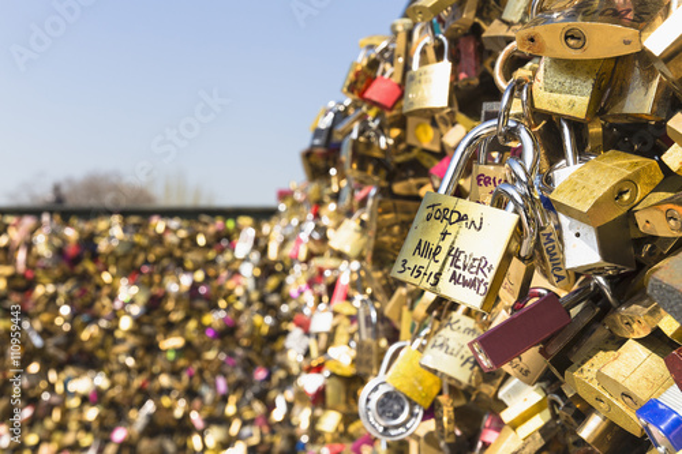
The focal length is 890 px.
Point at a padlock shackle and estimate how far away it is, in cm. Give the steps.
Position in the image: (476, 139)
Edges: (448, 167), (534, 135)
Span in pixels = √((534 - 448)² + (167 - 135)²) = 92 px
True span ≈ 4.6 cm
Distance = focal length · true span / span in pixels = 890 · 4.6 / 92 = 44.5 cm
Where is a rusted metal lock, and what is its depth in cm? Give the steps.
Position in the image: (527, 326)
Edges: (476, 359), (591, 284)
Span in pixels = √((591 - 476)² + (359 - 284)²) = 137 px
True span ≈ 6.6 cm
Distance = focal length · true span / span in pixels = 890 · 6.6 / 137 = 42.9 cm
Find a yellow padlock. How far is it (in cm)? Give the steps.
Position in the image: (415, 374)
Edges: (415, 331), (420, 405)
Span in pixels = √((420 - 415)² + (405 - 331)²) = 74 px
True span ≈ 4.7 cm
Distance = focal length · true span / span in pixels = 890 · 4.7 / 74 = 56.5 cm
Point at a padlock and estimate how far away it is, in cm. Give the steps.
Position in the image: (461, 241)
Edges: (441, 295), (510, 120)
Span in pixels = √((510 - 441)² + (295 - 120)²) = 188 px
True span ≈ 8.9 cm
Distance = focal length · true span / span in pixels = 890 · 8.9 / 188 = 42.1 cm
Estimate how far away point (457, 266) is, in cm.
42.2
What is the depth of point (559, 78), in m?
0.431
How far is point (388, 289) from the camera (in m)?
0.710
